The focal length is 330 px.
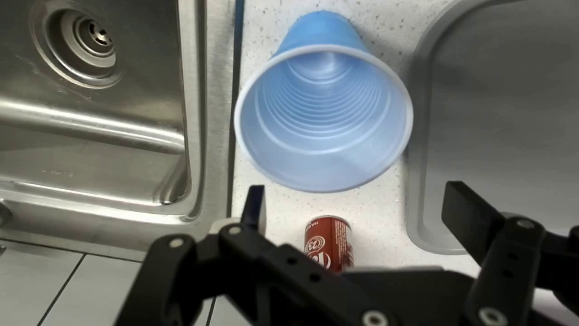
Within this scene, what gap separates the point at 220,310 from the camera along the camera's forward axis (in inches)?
18.64

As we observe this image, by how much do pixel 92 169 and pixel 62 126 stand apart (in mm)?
87

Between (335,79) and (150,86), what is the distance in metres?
0.29

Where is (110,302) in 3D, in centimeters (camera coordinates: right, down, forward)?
(-24.9, 19.5, 45.1)

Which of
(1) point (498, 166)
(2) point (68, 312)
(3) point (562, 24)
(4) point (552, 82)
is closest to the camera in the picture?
(3) point (562, 24)

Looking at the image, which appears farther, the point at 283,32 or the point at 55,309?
the point at 55,309

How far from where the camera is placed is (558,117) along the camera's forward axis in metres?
0.28

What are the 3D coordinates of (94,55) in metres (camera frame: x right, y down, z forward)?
(-0.274, -0.144, 0.457)

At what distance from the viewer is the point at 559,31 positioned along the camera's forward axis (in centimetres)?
24.0

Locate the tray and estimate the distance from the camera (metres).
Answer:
(502, 117), 0.289 metres

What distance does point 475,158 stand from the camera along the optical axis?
1.047 feet

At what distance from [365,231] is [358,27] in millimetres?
249

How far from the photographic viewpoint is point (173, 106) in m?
0.46

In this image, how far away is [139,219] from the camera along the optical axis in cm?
42.5

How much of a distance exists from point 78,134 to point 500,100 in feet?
1.69

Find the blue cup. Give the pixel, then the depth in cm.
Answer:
[324,108], 24.6 cm

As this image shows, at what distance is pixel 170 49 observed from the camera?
41.4 cm

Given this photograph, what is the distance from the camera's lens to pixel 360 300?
0.245ft

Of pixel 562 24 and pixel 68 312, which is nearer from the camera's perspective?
pixel 562 24
